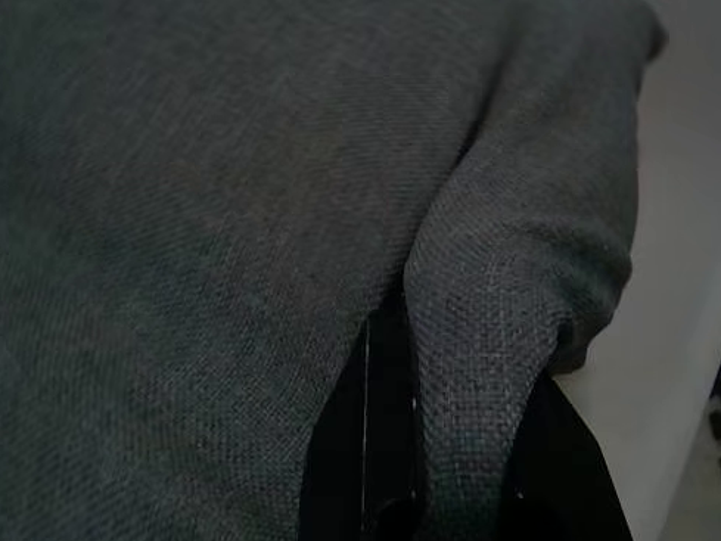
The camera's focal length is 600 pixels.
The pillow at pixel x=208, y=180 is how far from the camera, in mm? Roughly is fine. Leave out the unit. 104
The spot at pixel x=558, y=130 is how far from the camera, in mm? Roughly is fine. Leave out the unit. 117
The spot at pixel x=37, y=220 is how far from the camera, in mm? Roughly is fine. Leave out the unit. 110
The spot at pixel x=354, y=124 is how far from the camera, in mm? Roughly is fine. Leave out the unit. 109
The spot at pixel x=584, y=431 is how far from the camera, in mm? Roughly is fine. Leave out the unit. 72
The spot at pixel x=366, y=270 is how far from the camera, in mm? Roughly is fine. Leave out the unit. 99
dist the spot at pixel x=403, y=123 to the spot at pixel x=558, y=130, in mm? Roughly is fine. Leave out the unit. 33
